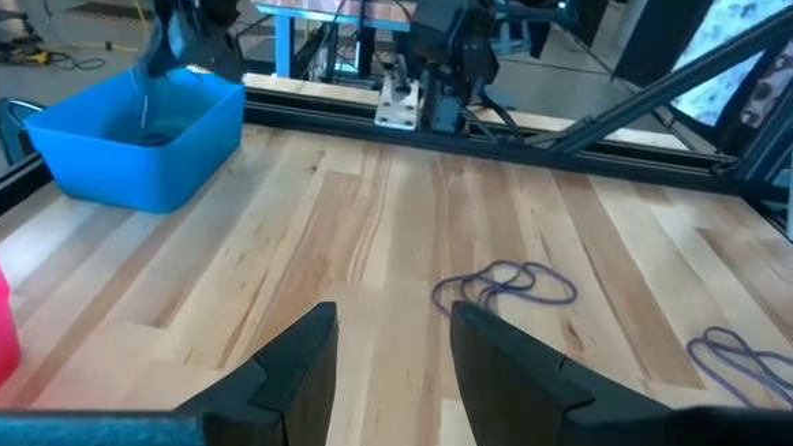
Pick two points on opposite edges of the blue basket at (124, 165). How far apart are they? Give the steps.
Physical size ≈ 18.9 cm
Edge pixels: (32, 141), (239, 141)
Size in the image = 239 - 32 = 207 px
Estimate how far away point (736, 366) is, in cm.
30.7
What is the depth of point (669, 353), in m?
0.31
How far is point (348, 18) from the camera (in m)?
1.43
